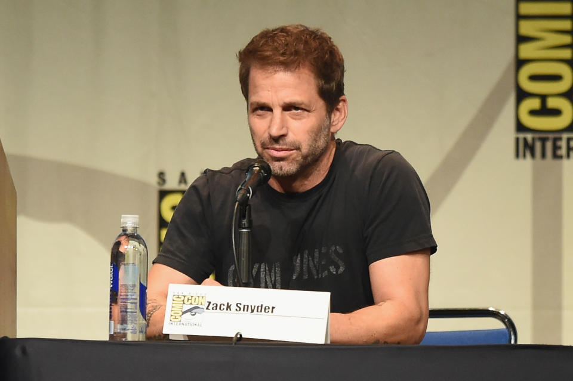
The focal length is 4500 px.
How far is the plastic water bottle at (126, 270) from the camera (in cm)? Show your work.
Edge pixels: (130, 215), (126, 340)
Physical size ≈ 21.0 cm
Size in the image = √((130 − 126)² + (340 − 215)²) = 125 px
Distance = focal length × physical size ÷ size in the image = 4500 × 21.0 ÷ 125 = 756.0 cm
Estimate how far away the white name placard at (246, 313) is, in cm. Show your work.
Edge pixels: (165, 310), (329, 318)
Physical size ≈ 26.8 cm
Size in the image = √((329 − 165)² + (318 − 310)²) = 164 px
Distance = focal length × physical size ÷ size in the image = 4500 × 26.8 ÷ 164 = 735.4 cm
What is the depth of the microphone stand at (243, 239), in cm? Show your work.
Edge pixels: (245, 205), (244, 285)
Physical size ≈ 13.5 cm
Size in the image = √((245 − 244)² + (285 − 205)²) = 80 px
Distance = focal length × physical size ÷ size in the image = 4500 × 13.5 ÷ 80 = 759.4 cm
